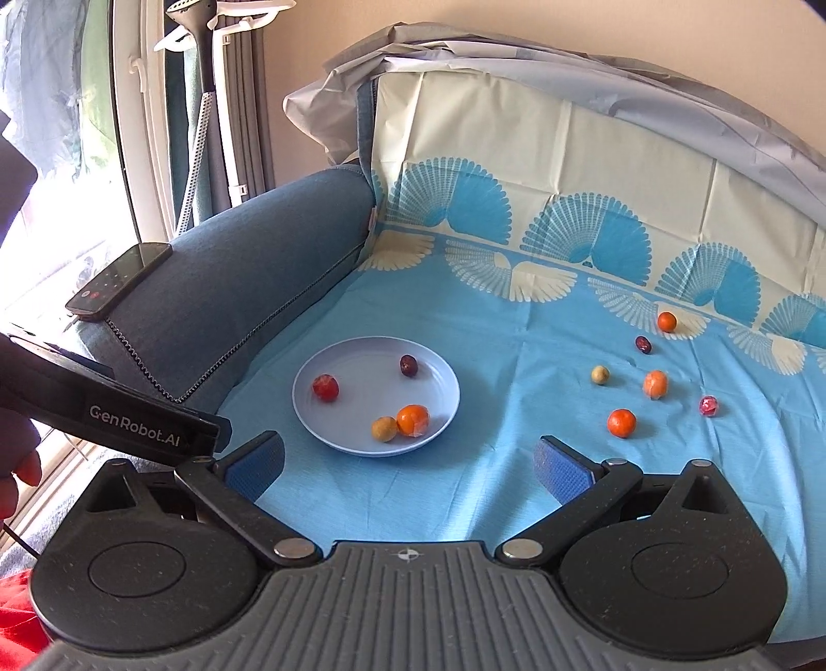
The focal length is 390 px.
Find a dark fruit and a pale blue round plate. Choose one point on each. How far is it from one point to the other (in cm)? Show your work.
Dark fruit: at (408, 364), depth ≈ 49.4 cm
Pale blue round plate: at (374, 390), depth ≈ 48.0 cm
Gap across the image ≈ 5.3 cm
Depth gap = 49.4 − 48.0 = 1.4 cm
Total distance = √(gap across the image² + depth gap²) = √(5.3² + 1.4²) = 5.5 cm
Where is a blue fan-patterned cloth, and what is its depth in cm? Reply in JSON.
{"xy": [523, 318], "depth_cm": 61.8}
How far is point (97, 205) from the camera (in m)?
1.146
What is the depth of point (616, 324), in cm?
60.8
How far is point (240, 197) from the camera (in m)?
0.872
